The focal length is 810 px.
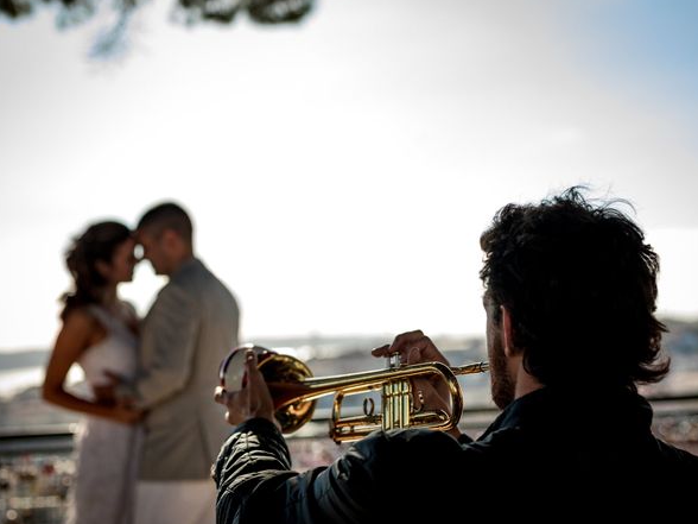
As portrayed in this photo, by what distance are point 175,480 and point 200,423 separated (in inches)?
9.6

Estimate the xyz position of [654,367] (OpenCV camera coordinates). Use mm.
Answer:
(515, 178, 1362)

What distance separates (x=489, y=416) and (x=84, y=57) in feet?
9.84

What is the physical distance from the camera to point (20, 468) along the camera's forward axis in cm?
412

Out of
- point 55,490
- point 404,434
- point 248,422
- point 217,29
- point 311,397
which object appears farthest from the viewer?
point 217,29

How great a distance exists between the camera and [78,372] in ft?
11.7

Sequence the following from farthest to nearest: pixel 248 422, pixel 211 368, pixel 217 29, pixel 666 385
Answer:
pixel 666 385 → pixel 217 29 → pixel 211 368 → pixel 248 422

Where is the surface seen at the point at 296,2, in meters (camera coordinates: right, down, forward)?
(-0.33, -1.60, 5.02)

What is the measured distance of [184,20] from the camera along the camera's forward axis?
5060mm

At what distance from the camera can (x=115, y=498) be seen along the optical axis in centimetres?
341

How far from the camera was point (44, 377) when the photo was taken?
11.2 ft

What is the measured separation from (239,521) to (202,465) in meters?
2.08

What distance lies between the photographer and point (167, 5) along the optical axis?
502cm

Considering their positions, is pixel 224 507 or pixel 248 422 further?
pixel 248 422

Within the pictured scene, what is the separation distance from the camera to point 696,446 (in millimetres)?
4866

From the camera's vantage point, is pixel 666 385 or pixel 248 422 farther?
pixel 666 385

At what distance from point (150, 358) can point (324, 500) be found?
2.26 m

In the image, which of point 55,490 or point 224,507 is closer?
point 224,507

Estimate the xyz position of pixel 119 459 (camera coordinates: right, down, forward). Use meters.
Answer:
(-0.96, 0.83, 3.39)

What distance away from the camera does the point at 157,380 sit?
3.25m

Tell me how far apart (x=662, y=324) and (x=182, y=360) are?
7.45 ft

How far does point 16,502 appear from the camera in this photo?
4.17 metres

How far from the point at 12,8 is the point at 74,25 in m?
0.41
